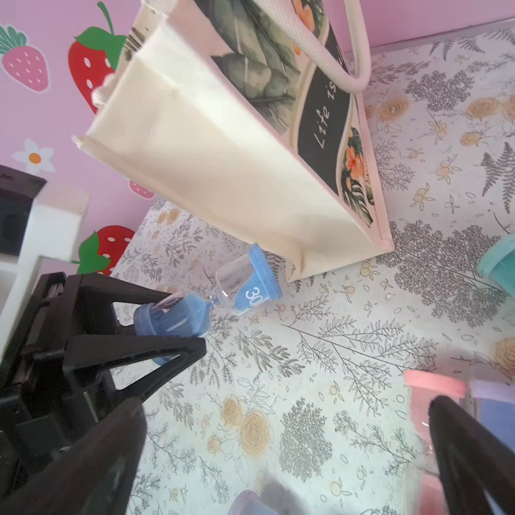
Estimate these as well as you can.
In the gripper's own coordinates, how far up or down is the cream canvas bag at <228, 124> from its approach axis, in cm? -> up: 7.3 centimeters
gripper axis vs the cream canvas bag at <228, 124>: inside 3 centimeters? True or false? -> false
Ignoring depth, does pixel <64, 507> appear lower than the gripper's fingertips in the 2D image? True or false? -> true
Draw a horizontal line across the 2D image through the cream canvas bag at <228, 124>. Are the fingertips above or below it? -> below
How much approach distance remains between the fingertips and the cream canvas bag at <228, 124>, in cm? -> around 15.0 centimeters
